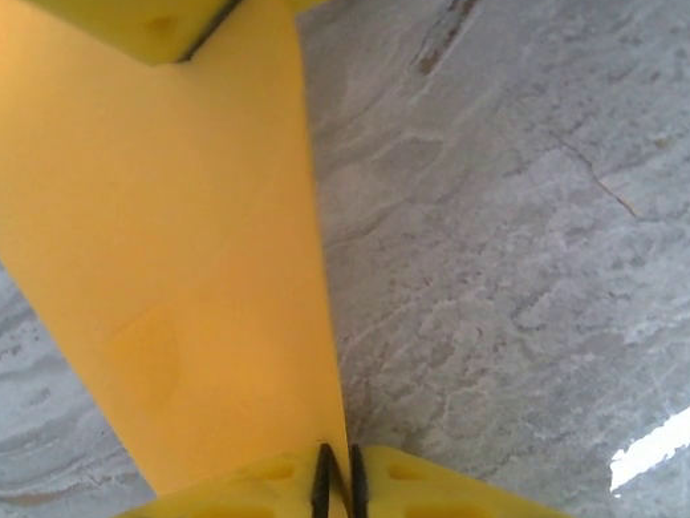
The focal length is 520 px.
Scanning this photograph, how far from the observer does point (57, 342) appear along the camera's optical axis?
114 millimetres

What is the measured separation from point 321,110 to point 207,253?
0.118 feet

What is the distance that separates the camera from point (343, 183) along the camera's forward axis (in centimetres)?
10.1

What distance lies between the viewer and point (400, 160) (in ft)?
0.32

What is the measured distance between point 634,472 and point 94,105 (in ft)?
0.41

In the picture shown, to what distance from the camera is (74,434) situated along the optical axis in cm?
11.3

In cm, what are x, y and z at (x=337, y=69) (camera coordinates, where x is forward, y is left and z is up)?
(10.1, 0.1, 3.6)

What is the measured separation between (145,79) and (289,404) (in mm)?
72

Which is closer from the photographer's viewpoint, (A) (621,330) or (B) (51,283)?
(A) (621,330)

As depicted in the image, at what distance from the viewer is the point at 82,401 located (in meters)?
0.11

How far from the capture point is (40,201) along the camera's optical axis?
0.11m

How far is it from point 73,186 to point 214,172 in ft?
0.10

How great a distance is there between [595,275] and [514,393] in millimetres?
25

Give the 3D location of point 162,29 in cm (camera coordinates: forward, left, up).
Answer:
(5.6, 2.0, 2.5)

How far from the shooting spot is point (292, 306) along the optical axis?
3.95 inches

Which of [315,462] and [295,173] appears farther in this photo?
[295,173]

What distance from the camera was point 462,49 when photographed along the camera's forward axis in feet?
0.32

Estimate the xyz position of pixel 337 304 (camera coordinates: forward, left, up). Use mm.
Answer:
(101, 1, -9)

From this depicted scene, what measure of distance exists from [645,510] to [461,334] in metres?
0.04

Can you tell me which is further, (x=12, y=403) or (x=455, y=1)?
(x=12, y=403)

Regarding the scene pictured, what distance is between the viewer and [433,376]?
0.317 feet
